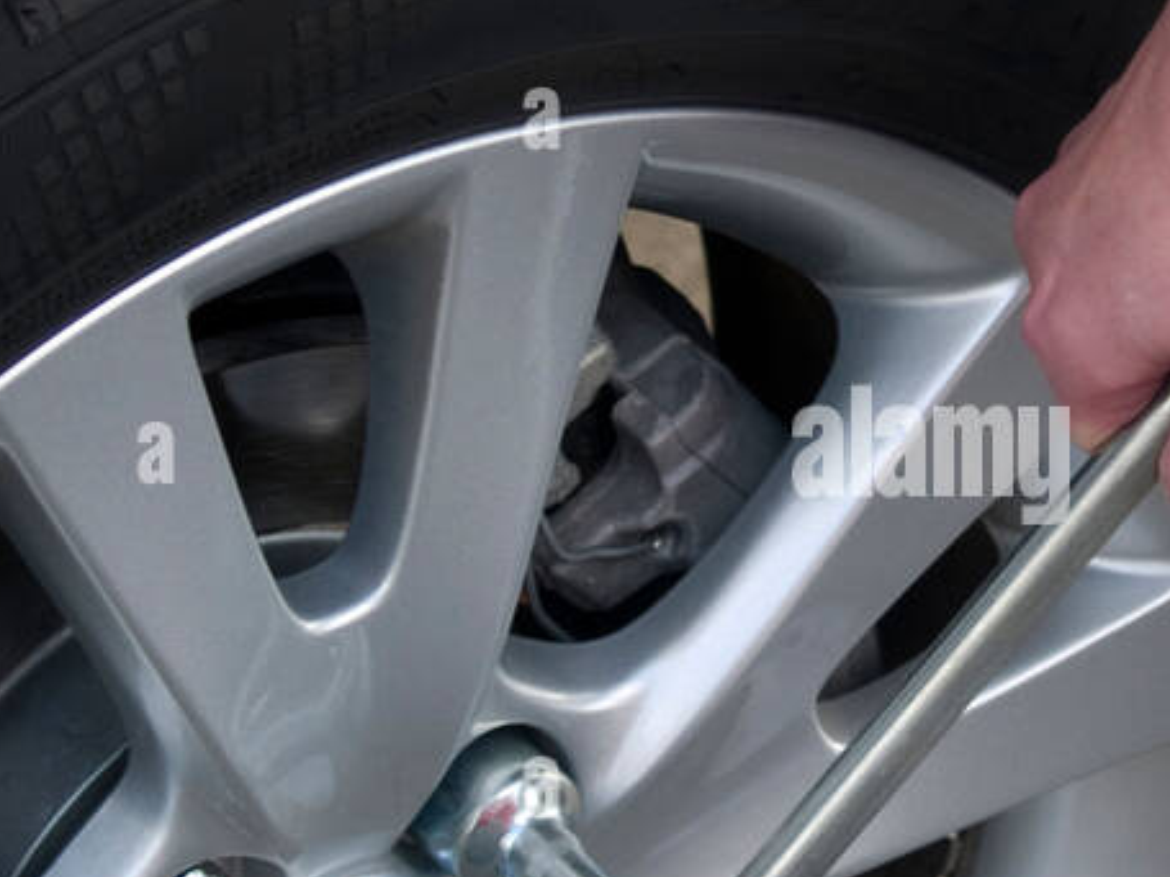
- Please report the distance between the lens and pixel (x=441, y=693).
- It's roughly 1.27 metres from the lens.
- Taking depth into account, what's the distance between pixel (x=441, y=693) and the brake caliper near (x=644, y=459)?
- 0.09 metres
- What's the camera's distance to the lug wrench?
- 1.25 metres, roughly.
